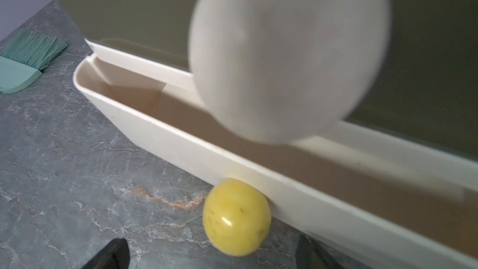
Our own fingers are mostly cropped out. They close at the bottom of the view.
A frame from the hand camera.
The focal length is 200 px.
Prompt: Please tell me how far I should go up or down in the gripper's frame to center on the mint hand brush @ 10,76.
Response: Up by 23 mm

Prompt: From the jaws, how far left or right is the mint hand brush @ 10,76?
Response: Left by 329 mm

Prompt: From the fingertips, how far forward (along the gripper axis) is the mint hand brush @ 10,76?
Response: 272 mm

